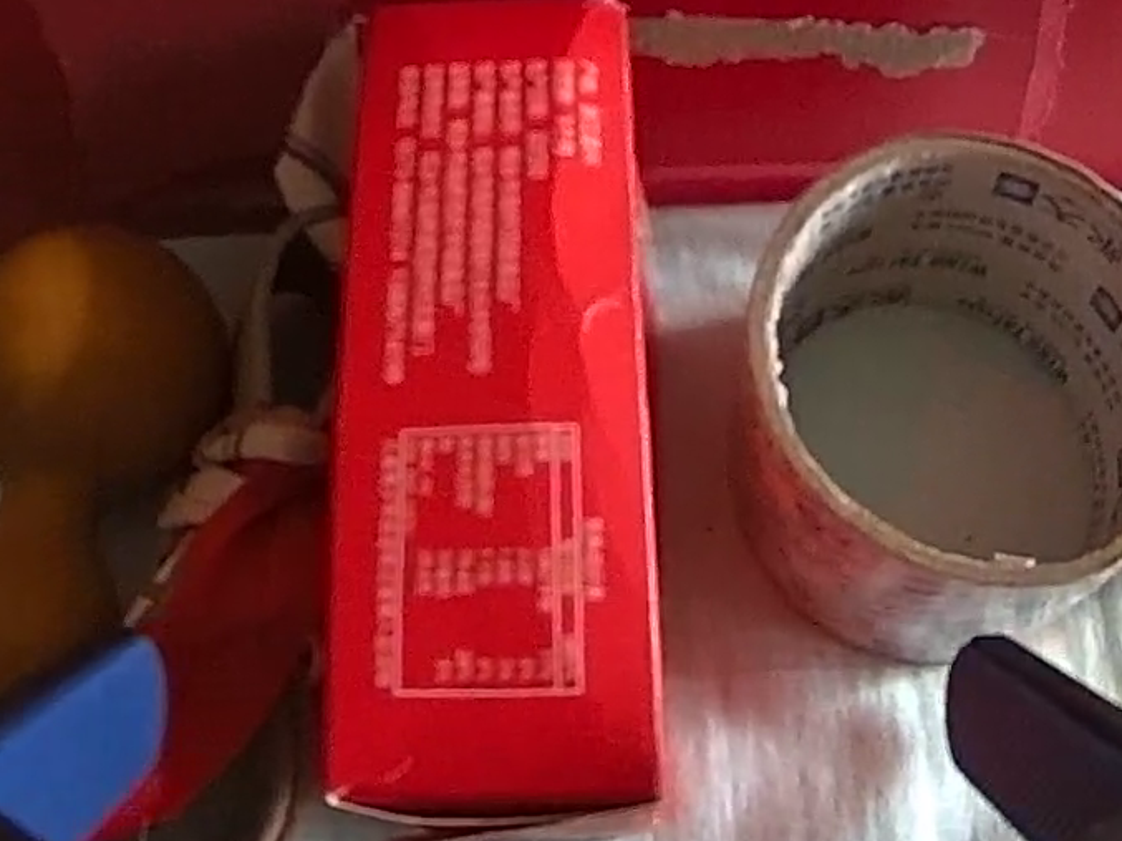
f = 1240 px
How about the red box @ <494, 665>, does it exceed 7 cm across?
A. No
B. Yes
A
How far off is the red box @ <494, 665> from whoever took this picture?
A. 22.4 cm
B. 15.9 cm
B
